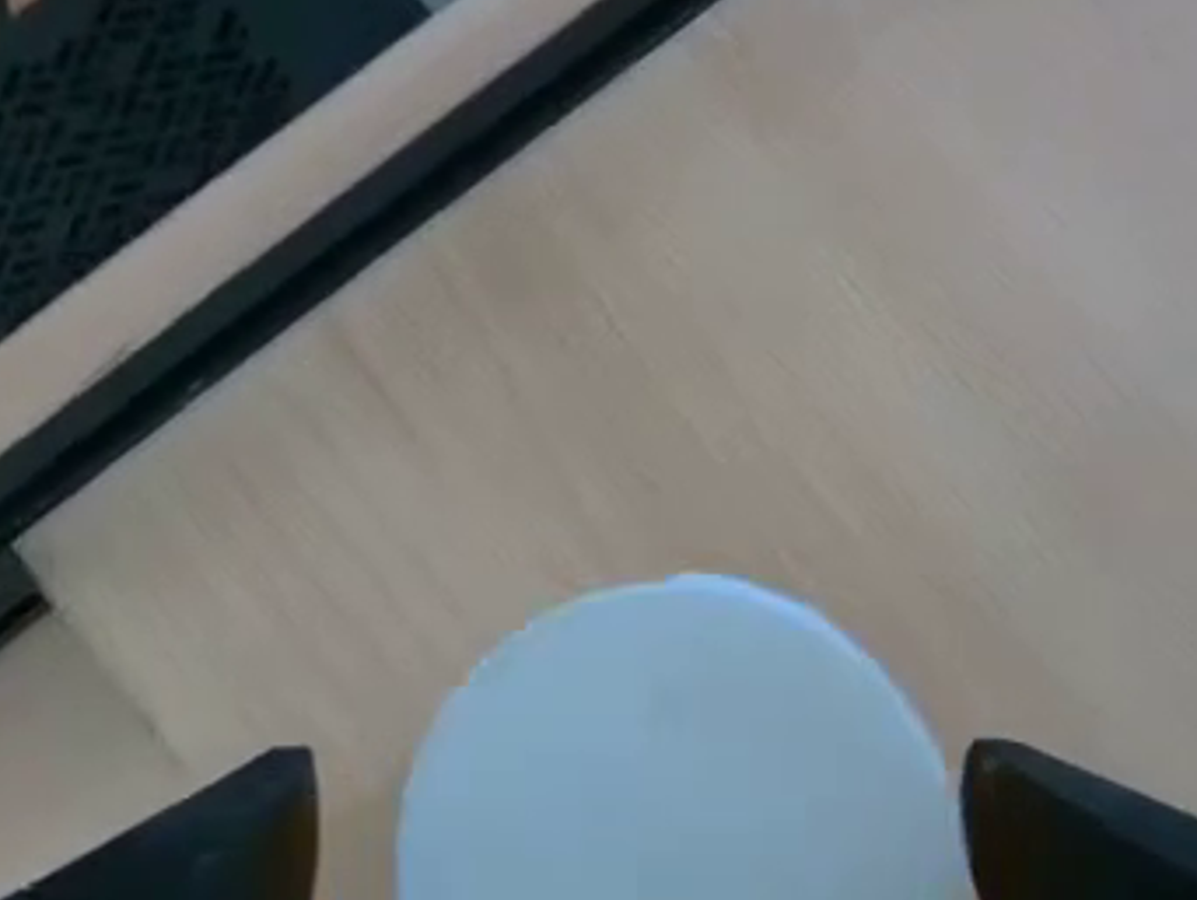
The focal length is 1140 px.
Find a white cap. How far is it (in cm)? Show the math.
Location: (673, 859)
Endpoints: (397, 866), (964, 866)
Span in the image = 964 − 397 = 567 px
Physical span ≈ 4.5 cm
Depth = focal length × physical span / span in the image = 1140 × 4.5 / 567 = 9.0 cm
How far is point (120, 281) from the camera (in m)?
0.20
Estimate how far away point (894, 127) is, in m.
0.17
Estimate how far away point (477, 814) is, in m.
0.09
